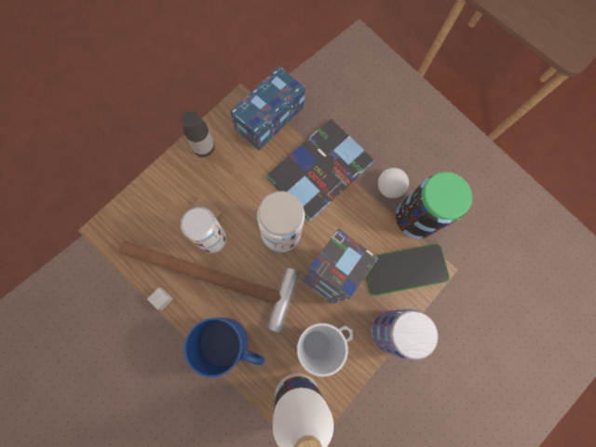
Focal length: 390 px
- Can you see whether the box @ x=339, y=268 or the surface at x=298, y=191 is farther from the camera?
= surface at x=298, y=191
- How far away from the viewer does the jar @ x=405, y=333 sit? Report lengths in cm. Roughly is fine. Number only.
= 58
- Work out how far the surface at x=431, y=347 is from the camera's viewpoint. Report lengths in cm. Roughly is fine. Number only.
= 57
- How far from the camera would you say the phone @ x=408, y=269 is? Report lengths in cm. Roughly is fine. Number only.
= 72
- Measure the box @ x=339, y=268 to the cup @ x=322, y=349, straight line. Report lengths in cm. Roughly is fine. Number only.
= 22
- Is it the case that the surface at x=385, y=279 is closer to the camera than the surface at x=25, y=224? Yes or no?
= Yes.
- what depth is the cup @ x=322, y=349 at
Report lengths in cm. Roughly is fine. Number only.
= 68
